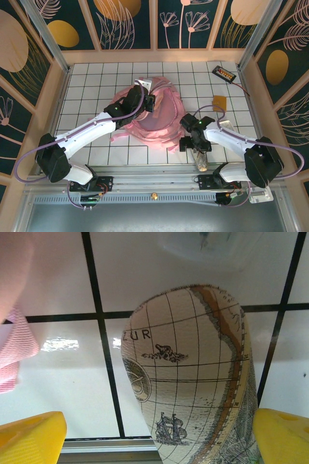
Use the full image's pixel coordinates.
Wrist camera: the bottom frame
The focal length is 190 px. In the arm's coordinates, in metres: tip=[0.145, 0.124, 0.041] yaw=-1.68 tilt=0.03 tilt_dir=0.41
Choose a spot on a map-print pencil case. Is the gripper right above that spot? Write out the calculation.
Map-print pencil case: at (193, 377)
Going straight down, the gripper lands at: (158, 420)
Gap right in the image ≈ 0.015 m
Gap up in the image ≈ 0.025 m
Image right, in the arm's axes = (cos(yaw), sin(yaw)) = (cos(-1.68), sin(-1.68)) = (-0.109, -0.994)
Image up, in the arm's axes = (-sin(yaw), cos(yaw)) = (0.994, -0.109)
Move = gap right · image right + gap up · image up = 0.015 · (-0.109, -0.994) + 0.025 · (0.994, -0.109) = (0.023, -0.018) m
Target = tip + move = (0.145, 0.124) + (0.023, -0.018) = (0.168, 0.106) m
Distance to move = √(0.023² + (-0.018)²) = 0.029 m
Lined up (within 0.02 m)? 0.029 ≥ 0.02, so no
